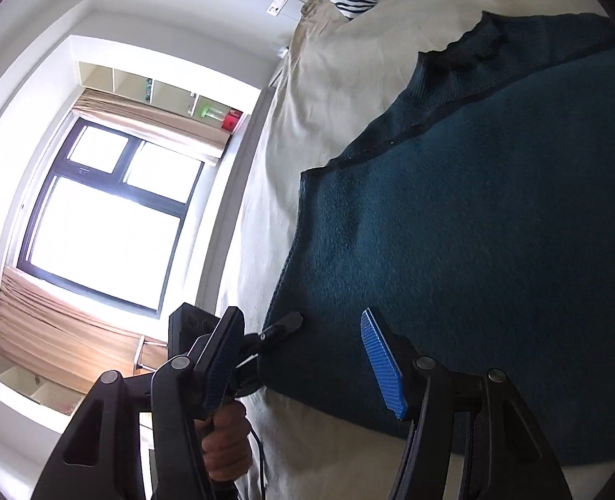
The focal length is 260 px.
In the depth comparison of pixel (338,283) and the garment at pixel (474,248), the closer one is the garment at pixel (474,248).
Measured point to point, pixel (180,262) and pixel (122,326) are 83.9 cm apart.
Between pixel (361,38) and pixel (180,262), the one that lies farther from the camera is pixel (180,262).
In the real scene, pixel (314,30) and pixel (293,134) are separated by 68.7 cm, point to point.
